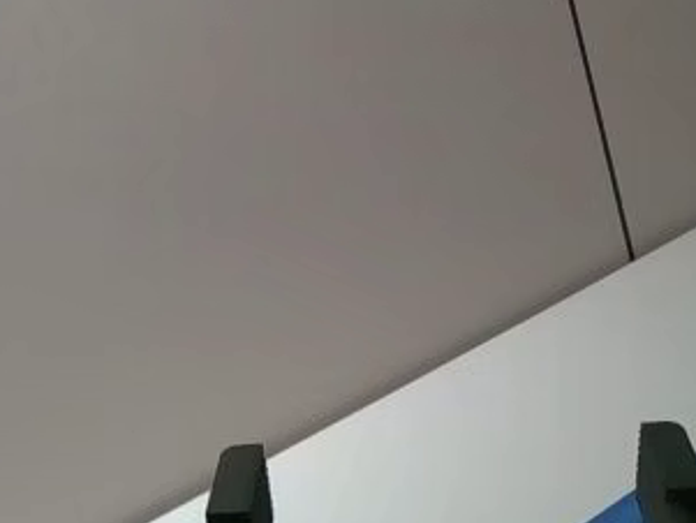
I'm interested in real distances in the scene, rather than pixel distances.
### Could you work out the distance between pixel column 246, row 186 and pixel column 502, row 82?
roughly 0.177 m

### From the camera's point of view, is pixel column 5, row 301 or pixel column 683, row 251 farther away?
pixel column 683, row 251

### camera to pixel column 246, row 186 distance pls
roughly 0.519 m

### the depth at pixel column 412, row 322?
roughly 0.584 m

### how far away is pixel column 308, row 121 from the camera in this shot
roughly 0.524 m

